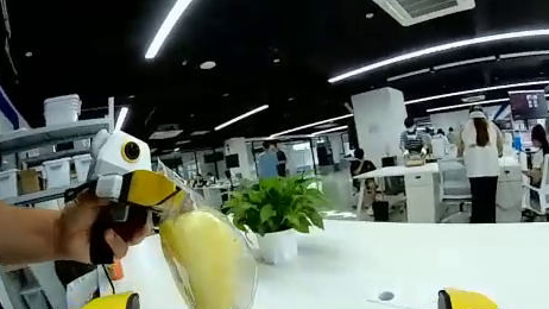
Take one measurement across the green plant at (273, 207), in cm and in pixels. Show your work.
Actual size ≈ 17.8 cm
Edges: (272, 179), (275, 231)
Size in the image = sqrt((275 - 272)^2 + (231 - 179)^2) = 52 px
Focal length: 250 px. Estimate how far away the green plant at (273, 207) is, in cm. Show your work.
Distance from the camera = focal length * actual size / size in the image = 250 * 17.8 / 52 = 85.6 cm
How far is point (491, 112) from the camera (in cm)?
468.7
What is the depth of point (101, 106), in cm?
321.3
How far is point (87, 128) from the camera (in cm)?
175.4
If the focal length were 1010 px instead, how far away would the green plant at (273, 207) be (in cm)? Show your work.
Distance from the camera = focal length * actual size / size in the image = 1010 * 17.8 / 52 = 345.7 cm
